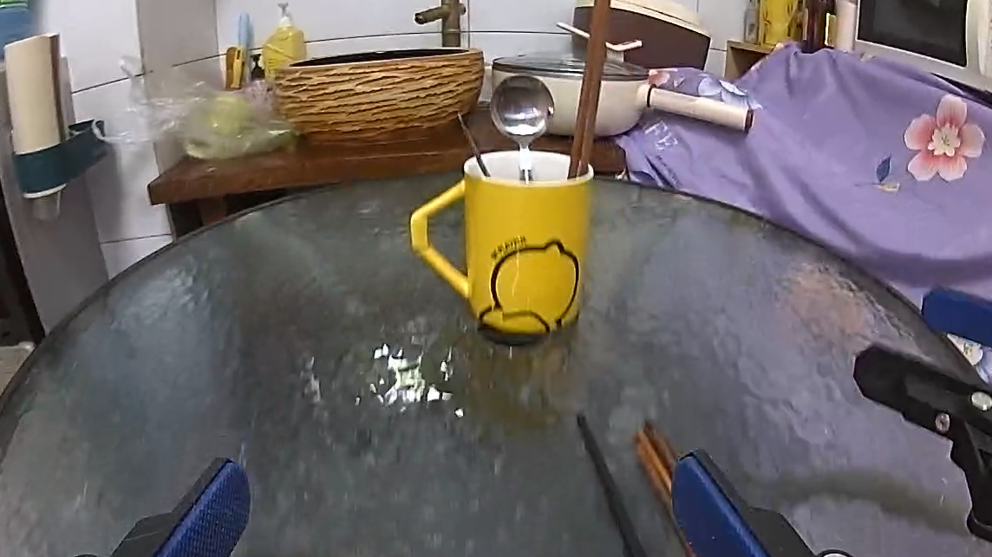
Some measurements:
Prompt: If a hand at the photo's centre retreats from the purple flowered cloth located at (870,158), does it go right or left?
Response: left

Prompt: Say the purple flowered cloth located at (870,158) is blown leftward. Does it drift toward the middle or the edge of the image?
Response: the middle

